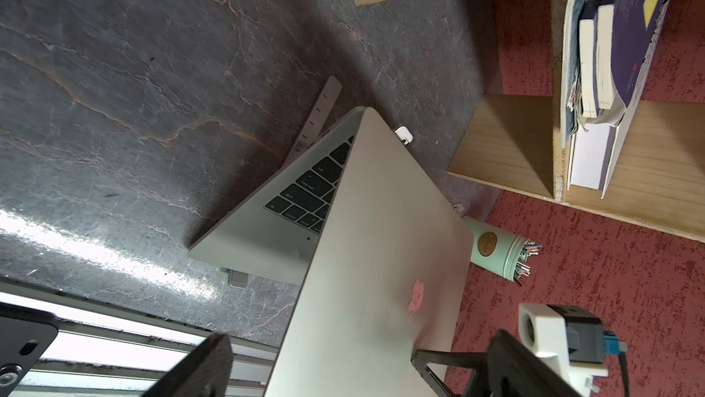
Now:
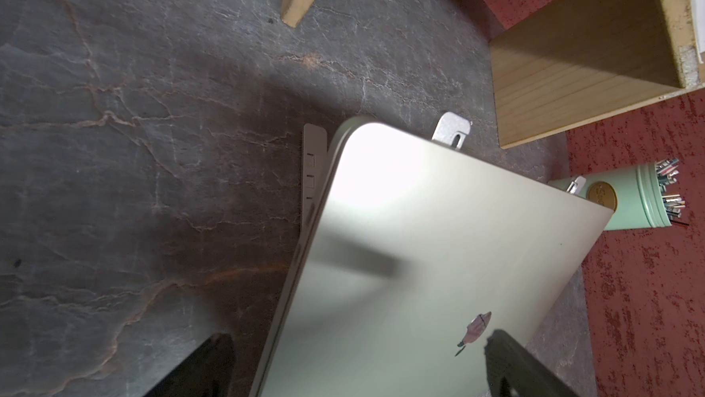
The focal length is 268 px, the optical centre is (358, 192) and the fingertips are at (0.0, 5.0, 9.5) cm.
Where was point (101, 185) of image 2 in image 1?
[206, 40]
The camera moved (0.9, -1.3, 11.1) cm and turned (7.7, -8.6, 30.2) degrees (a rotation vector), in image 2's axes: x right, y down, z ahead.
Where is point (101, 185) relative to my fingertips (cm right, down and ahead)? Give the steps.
In image 1: (206, 40)
Lens distortion: small
Corrected for the turn = (206, 40) rotated by (-7.7, 8.6, -30.2) degrees = (220, 167)
Shift in x = 220 - 101 = 119 px
Pixels from centre = 220 - 358 = -138 px
Depth = (focal length * move right - pixels from centre * move ahead) / shift = (268 * 0.9 - (-138) * 11.1) / 119 = (241.2 - (-1531.8)) / 119 = 1773 / 119 = 14.9 cm
Right of the camera = (x - centre x) * depth / focal length = (101 - 358) * 14.9 / 268 = -14.3 cm
Down from the camera = (y - centre y) * depth / focal length = (185 - 192) * 14.9 / 268 = -0.4 cm
From the fingertips = (right, down, depth) - fingertips = (-14.3, -0.4, 14.9) - (0.0, 5.0, 9.5) = (-14.3, -5.4, 5.4) cm
Would closing now pinch that exact spot? no
